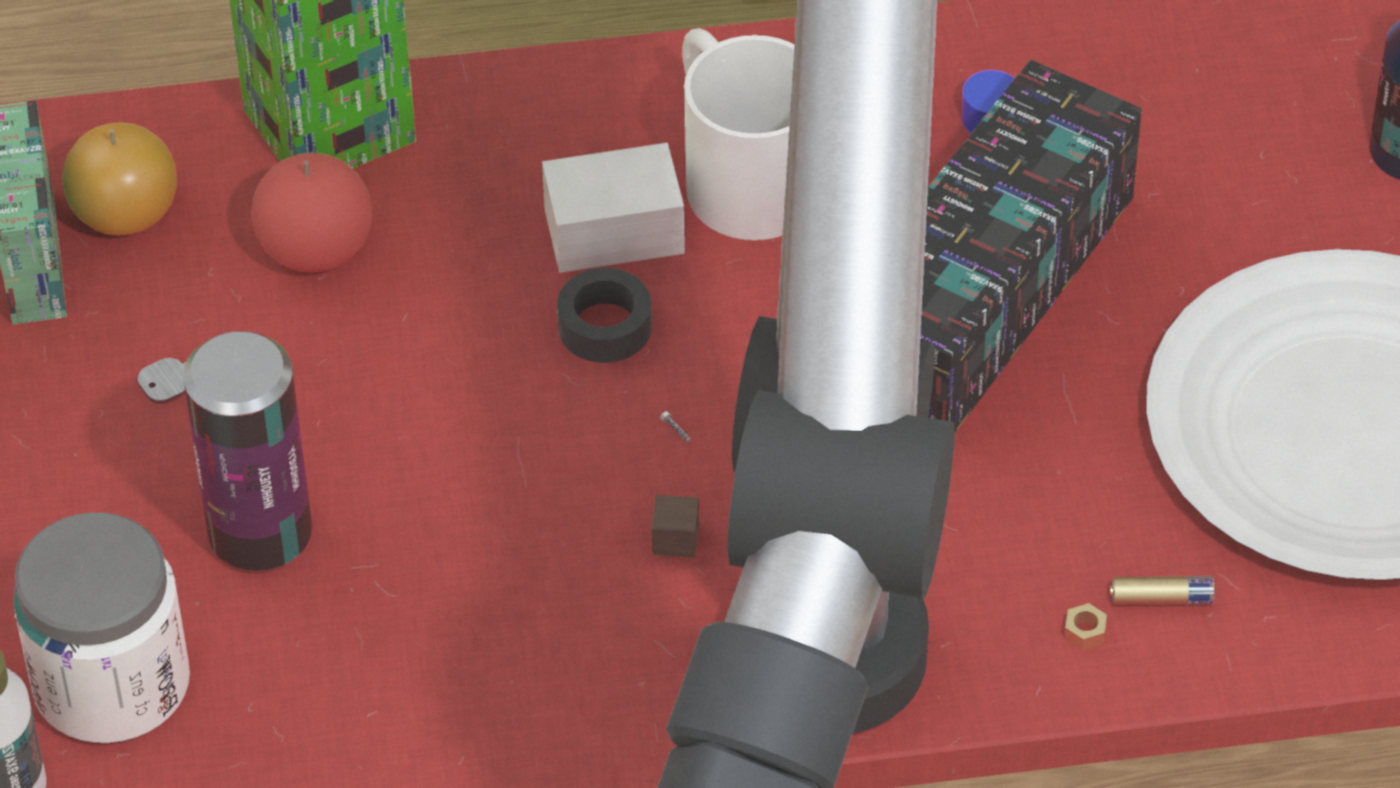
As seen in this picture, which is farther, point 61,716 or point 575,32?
point 575,32

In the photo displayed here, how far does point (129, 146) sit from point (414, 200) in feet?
0.518

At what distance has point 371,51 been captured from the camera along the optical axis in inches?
92.72

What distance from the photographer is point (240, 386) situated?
7.037 ft

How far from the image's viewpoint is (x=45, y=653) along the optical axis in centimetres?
212.2

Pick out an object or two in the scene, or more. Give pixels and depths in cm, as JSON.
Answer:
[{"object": "nut", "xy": [1087, 617], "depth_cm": 221.2}, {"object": "box", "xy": [1018, 223], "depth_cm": 228.7}]

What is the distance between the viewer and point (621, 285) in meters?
2.336

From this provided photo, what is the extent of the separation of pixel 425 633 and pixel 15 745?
22.2 cm

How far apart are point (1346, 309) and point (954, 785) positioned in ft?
2.556

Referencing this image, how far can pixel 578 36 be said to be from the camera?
3.476 meters

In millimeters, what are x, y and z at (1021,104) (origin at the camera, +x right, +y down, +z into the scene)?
(170, -153, 2340)

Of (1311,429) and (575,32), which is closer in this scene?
(1311,429)

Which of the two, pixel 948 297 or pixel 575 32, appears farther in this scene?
pixel 575 32

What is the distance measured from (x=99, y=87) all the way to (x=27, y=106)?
1111mm

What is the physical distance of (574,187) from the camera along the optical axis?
7.719ft

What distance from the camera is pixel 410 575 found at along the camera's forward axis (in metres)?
2.239

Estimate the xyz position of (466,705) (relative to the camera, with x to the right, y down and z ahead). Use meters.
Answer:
(-0.115, 0.154, 2.188)

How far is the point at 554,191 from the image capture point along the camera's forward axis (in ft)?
7.714
